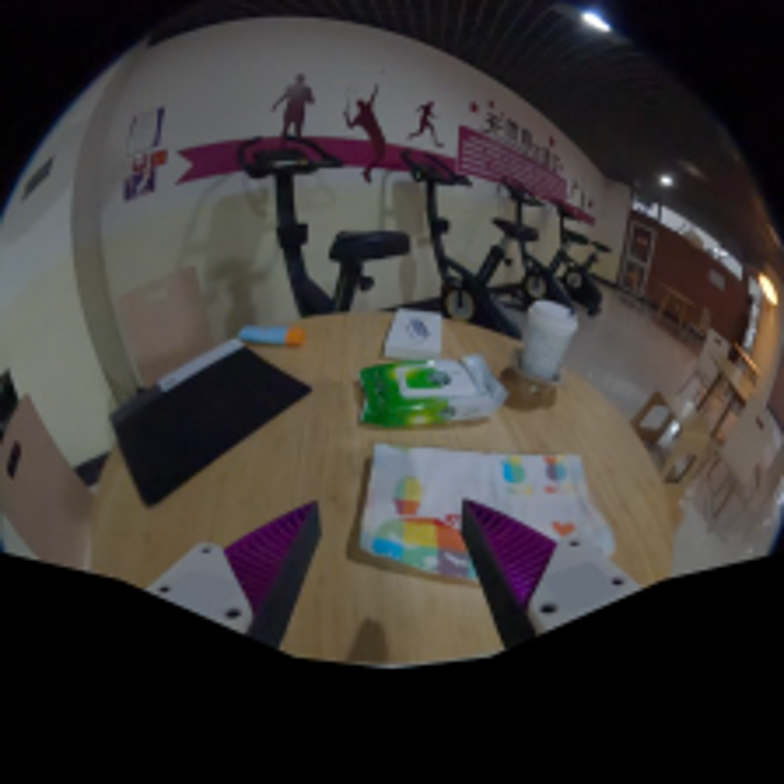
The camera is twelve inches above the table.
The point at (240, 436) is zero inches above the table.
